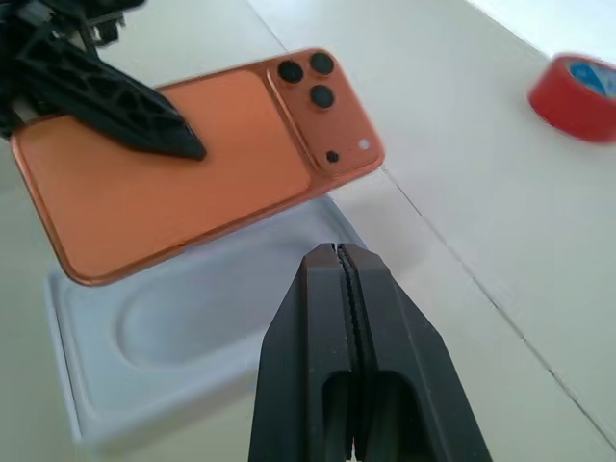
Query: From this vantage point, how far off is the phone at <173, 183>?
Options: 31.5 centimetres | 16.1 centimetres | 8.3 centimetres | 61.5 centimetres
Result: 16.1 centimetres
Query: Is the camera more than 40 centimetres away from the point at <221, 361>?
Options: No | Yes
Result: No
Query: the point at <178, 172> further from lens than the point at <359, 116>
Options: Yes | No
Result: No
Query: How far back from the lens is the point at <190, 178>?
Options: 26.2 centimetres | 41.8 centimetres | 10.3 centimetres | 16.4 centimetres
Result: 16.4 centimetres
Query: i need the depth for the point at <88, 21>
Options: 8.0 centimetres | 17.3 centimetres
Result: 17.3 centimetres
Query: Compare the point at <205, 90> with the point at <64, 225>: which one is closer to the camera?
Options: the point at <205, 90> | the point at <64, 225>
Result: the point at <64, 225>
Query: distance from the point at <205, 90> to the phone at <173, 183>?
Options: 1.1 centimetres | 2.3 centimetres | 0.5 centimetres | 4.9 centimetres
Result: 4.9 centimetres
